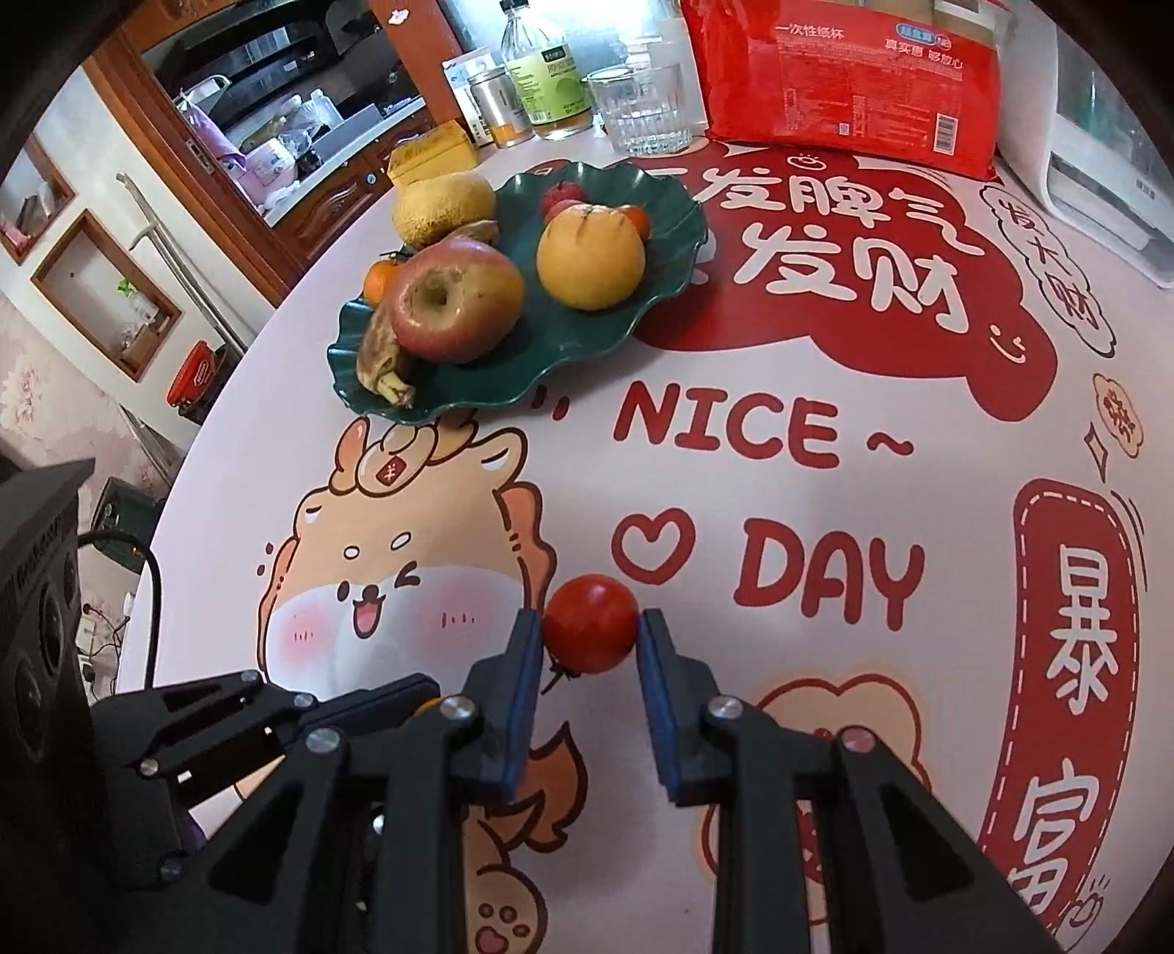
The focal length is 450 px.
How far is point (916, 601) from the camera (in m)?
0.12
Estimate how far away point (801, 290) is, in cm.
19.4
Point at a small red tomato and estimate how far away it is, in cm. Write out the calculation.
Location: (591, 622)
Edges: (591, 574), (591, 674)
Size in the image = 674 - 574 = 100 px
Real size ≈ 2.7 cm
Distance from the camera = focal length × real size / size in the image = 450 × 2.7 / 100 = 12.2 cm
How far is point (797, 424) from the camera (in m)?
0.16
